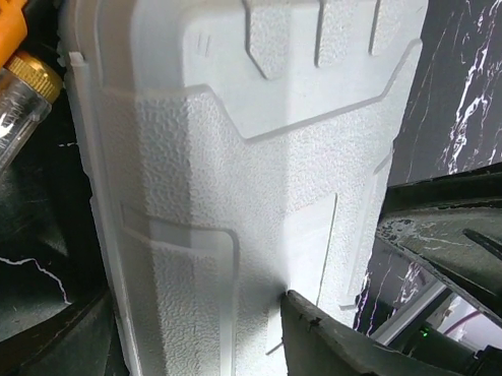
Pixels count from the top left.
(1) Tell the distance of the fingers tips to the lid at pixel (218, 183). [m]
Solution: Estimated at 0.06 metres.
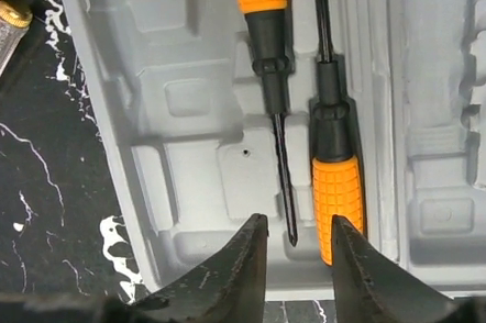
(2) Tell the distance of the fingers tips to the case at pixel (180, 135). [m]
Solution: Estimated at 0.09 metres.
